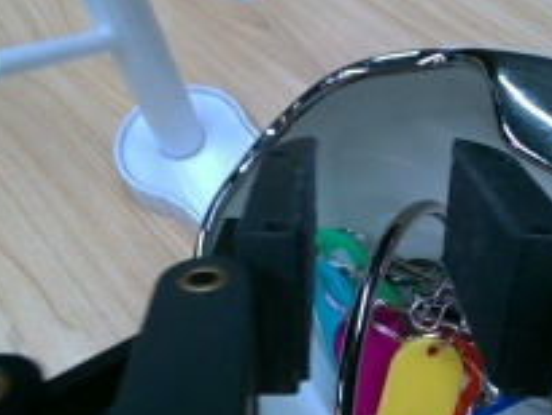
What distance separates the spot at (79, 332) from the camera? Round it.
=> About 24 cm.
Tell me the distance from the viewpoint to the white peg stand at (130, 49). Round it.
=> About 20 cm.
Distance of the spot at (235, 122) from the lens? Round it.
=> About 26 cm.
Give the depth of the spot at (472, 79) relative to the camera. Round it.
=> About 13 cm.
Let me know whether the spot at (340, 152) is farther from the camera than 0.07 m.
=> Yes.
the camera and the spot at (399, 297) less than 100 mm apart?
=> No.
